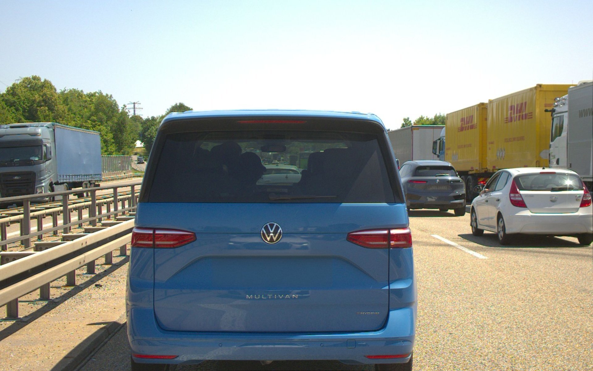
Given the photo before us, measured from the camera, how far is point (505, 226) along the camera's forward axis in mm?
20666

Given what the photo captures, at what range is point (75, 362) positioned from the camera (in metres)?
7.79

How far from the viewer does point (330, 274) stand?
6402 millimetres

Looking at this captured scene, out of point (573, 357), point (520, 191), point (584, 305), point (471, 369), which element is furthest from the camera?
point (520, 191)

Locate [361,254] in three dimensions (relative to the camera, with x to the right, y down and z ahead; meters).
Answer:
(0.40, 0.44, 6.34)

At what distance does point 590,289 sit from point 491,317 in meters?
2.86

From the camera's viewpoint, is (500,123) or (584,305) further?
(500,123)

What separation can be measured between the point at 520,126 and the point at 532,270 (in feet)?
70.9

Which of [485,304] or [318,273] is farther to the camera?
[485,304]

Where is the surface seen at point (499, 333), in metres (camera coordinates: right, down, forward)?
(1.87, 1.38, 9.66)

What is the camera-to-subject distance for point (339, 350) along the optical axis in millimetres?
6252

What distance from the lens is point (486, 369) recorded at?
7.96m

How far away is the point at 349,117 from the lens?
700 cm

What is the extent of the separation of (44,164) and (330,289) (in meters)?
45.2

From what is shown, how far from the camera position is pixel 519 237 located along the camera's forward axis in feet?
64.6

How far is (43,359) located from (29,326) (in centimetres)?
160

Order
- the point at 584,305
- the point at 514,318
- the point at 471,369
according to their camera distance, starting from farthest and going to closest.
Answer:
1. the point at 584,305
2. the point at 514,318
3. the point at 471,369

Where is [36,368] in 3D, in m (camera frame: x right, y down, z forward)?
(-1.84, 1.32, 7.54)

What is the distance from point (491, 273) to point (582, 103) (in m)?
14.9

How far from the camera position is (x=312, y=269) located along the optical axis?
640cm

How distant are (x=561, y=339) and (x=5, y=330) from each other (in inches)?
191

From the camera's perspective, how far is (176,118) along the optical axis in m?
7.01

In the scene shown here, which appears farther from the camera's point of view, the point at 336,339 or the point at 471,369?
the point at 471,369
